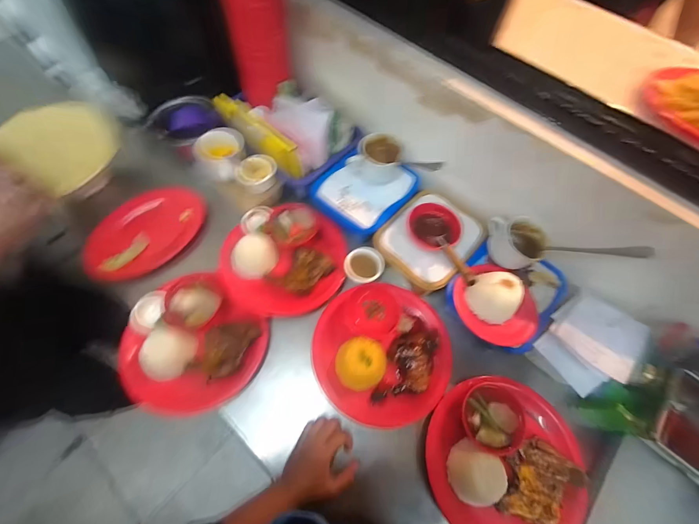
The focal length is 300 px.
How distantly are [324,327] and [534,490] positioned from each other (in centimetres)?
40.9

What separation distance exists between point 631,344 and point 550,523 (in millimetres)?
292

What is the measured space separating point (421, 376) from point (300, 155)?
1.648 ft

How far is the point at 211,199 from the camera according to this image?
0.653 m

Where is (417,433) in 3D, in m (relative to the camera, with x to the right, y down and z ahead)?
(0.114, 0.285, 0.500)

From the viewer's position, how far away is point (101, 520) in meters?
1.148

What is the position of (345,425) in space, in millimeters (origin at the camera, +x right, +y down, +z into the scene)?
(-7, 276, 509)

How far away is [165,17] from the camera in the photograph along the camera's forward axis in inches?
22.51

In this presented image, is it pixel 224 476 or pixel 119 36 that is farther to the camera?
pixel 224 476

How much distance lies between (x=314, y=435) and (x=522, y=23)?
866mm

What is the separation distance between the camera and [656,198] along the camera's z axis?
401mm

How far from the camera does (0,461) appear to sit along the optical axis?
1.147 m

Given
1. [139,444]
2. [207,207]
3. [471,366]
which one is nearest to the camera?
[471,366]

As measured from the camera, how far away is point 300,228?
618 mm

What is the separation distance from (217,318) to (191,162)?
1.261ft

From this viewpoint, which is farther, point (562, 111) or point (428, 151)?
point (428, 151)

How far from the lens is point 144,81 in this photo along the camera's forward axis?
64.9 centimetres

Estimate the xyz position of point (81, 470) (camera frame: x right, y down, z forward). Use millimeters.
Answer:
(-1043, 811, 1169)

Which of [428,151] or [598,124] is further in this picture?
[428,151]

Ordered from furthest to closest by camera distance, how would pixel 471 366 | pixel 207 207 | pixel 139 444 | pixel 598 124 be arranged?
pixel 139 444 → pixel 207 207 → pixel 471 366 → pixel 598 124

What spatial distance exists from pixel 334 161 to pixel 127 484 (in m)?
1.370

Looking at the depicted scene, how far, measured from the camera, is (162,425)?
1136 millimetres

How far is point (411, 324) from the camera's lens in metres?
0.567
